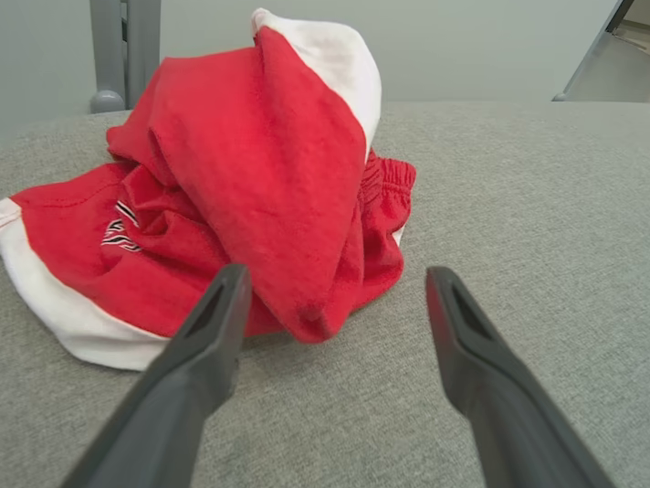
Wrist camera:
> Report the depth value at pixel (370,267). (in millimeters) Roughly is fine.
211
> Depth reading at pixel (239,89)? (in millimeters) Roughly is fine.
185
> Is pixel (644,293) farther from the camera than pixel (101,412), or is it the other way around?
pixel (644,293)
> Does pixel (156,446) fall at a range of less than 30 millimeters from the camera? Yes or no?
no
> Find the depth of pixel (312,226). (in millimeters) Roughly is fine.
152
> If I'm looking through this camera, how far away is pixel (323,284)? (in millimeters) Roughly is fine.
149
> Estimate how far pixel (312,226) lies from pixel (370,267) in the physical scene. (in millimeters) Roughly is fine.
66
